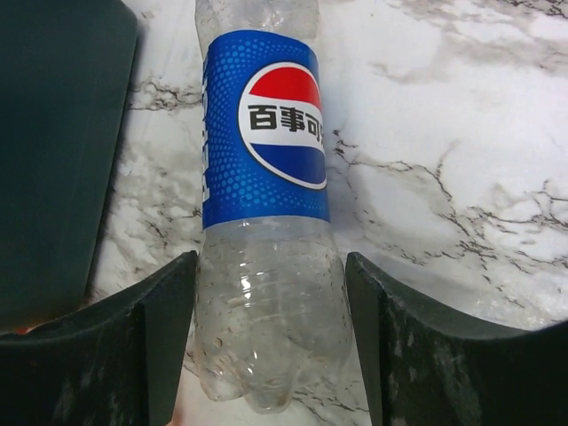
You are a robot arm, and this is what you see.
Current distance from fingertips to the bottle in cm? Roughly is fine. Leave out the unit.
4
